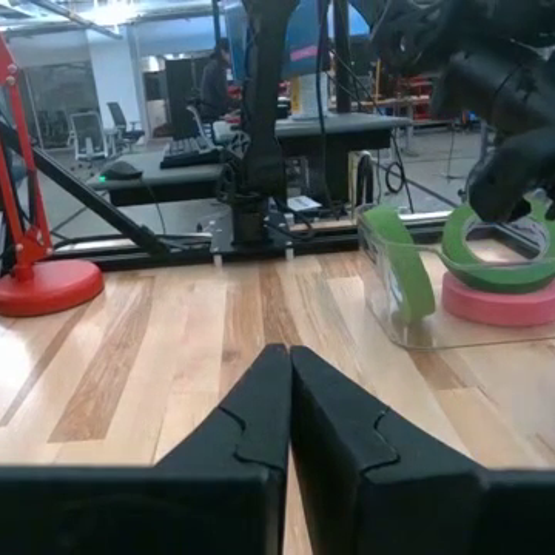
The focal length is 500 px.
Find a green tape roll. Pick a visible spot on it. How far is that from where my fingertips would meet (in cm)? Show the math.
Where the fingertips would meet: pixel (293, 365), depth ≈ 10.9 cm
Green tape roll: pixel (410, 284), depth ≈ 46.0 cm
Ahead = object depth − fingertip depth = 46.0 − 10.9 = 35.1 cm
Right of the fingertips ≈ 14.2 cm
Down from the fingertips ≈ -1.5 cm
Distance = √(ahead² + right² + down²) = √(35.1² + 14.2² + (-1.5)²) = 37.9 cm
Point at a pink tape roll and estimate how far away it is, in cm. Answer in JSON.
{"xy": [534, 309], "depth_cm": 48.3}
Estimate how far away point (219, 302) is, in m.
0.62
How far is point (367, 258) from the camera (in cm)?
55.1
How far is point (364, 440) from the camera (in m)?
0.07
